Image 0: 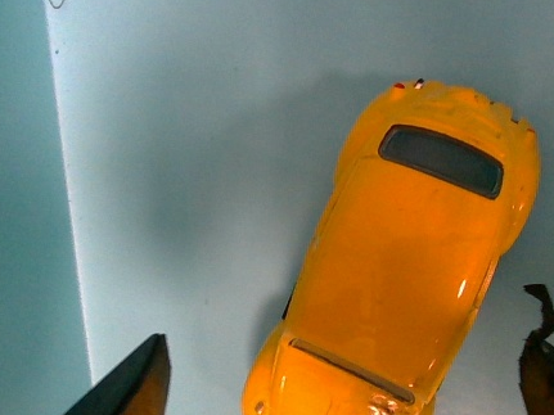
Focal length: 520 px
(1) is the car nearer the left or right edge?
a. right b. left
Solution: a
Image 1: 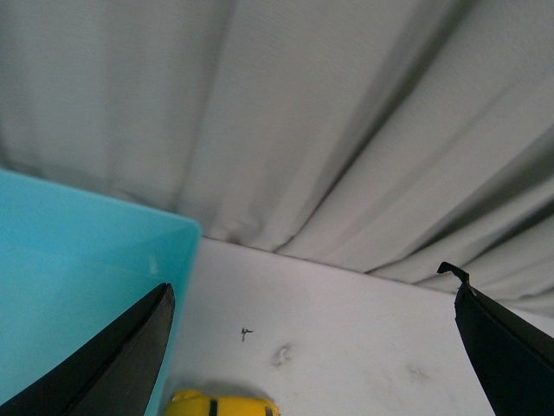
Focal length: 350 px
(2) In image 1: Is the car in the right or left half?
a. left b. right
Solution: a
